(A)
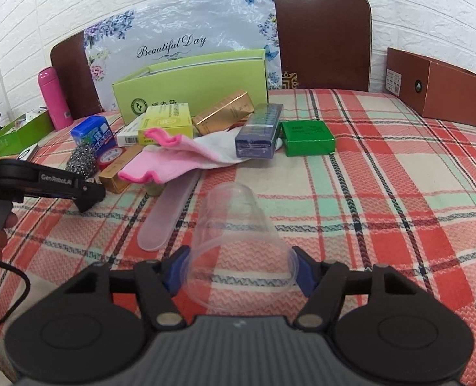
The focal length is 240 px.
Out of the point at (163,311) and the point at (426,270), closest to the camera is the point at (163,311).
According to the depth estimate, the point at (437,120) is 0.325 m from the camera.
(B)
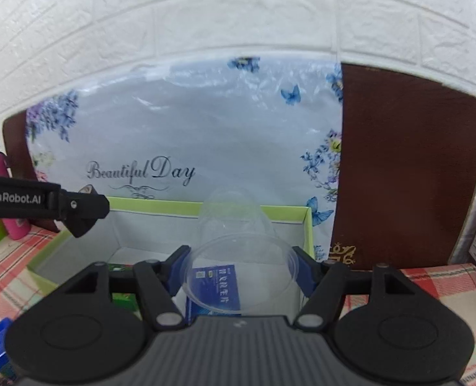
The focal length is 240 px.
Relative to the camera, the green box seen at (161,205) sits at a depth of 0.286 m.
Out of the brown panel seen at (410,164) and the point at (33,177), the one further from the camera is the point at (33,177).
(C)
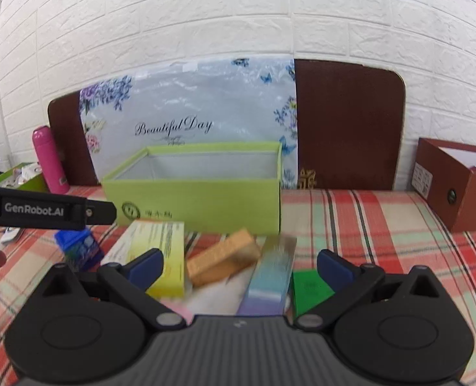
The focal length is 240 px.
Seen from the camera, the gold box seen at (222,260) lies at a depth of 0.243 m.
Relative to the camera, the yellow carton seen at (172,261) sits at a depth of 0.248 m.
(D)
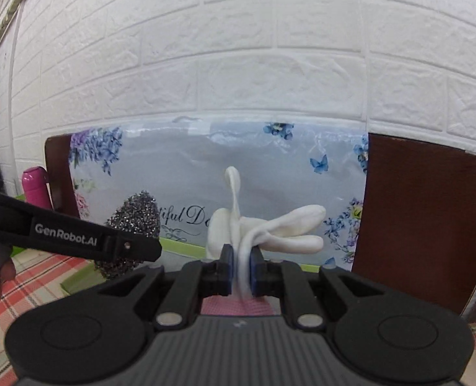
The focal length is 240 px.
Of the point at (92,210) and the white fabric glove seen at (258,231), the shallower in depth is the white fabric glove seen at (258,231).
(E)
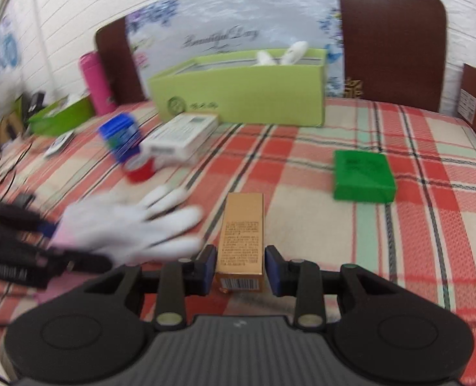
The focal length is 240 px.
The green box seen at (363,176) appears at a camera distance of 0.204 m.
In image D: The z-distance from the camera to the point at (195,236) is 0.313 m.
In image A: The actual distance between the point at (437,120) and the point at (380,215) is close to 0.322 m.
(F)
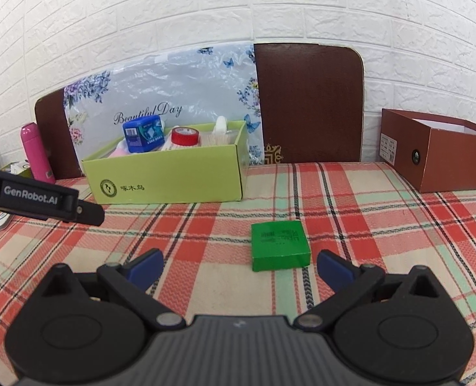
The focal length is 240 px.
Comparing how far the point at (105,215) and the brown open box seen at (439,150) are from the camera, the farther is the point at (105,215).
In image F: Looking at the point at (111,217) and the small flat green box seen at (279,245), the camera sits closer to the small flat green box seen at (279,245).
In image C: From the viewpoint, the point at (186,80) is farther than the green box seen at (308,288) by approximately 0.172 m.
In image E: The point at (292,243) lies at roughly 0.185 m from the camera.
